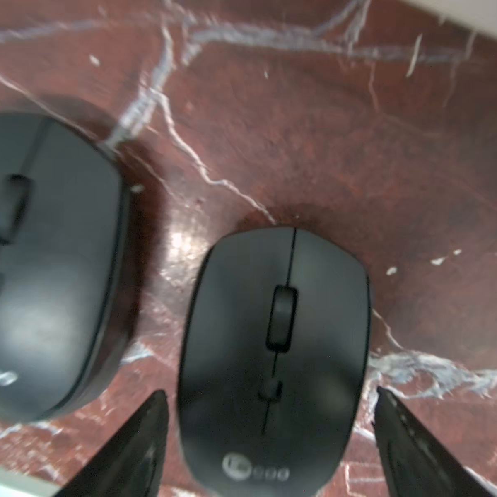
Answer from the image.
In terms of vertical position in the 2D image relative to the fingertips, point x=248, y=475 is further down.
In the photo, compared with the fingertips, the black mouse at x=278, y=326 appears higher.
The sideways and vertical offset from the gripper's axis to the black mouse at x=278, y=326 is 0 cm right and 3 cm up.
